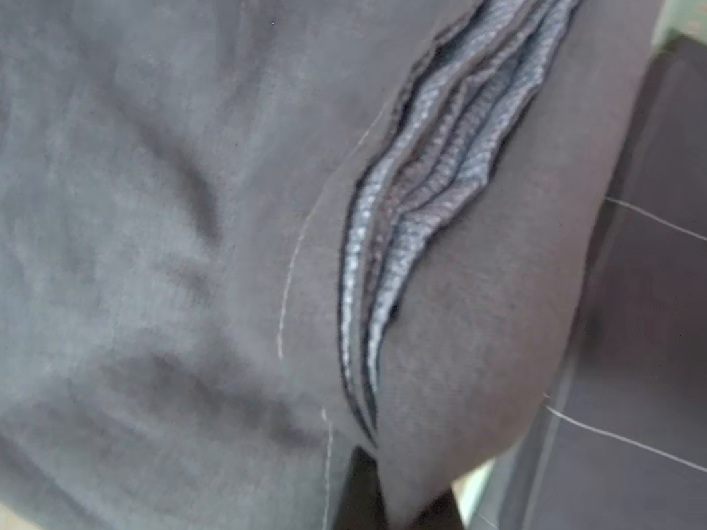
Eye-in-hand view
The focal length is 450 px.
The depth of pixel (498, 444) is 9.0 cm.
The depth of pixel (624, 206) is 20.0 cm.
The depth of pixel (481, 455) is 8.7 cm.
